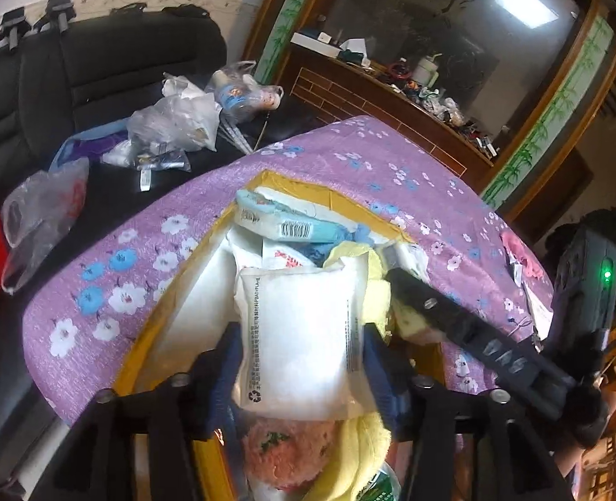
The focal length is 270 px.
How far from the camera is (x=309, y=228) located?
200mm

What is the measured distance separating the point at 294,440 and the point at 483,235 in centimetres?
62.3

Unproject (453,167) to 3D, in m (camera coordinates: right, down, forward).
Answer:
(0.733, -0.418, 1.175)

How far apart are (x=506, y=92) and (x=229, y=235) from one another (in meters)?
1.572

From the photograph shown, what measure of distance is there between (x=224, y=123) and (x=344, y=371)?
3.654 feet

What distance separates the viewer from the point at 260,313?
0.122 meters

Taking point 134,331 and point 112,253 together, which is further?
point 112,253

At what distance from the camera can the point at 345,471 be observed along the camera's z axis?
0.098 meters

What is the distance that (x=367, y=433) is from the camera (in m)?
0.112

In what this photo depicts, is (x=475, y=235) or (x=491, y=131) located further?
(x=491, y=131)

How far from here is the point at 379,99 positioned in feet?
3.690

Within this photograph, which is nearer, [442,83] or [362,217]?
[362,217]

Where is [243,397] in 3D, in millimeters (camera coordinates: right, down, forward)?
(-29, 66, 107)

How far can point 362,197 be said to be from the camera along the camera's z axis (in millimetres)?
335

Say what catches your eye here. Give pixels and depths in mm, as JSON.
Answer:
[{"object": "purple flowered blanket", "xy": [394, 173], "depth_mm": 511}, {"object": "light-blue barcoded tissue pack", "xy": [279, 222], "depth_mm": 183}, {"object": "yellow cloth", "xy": [376, 288], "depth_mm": 150}, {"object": "white plastic-wrapped pack", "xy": [297, 341], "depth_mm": 118}, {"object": "yellow-rimmed cardboard box", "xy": [161, 327], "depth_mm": 131}]

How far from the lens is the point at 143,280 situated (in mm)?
170

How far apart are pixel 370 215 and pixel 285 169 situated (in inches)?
4.39

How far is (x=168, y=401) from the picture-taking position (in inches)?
2.45
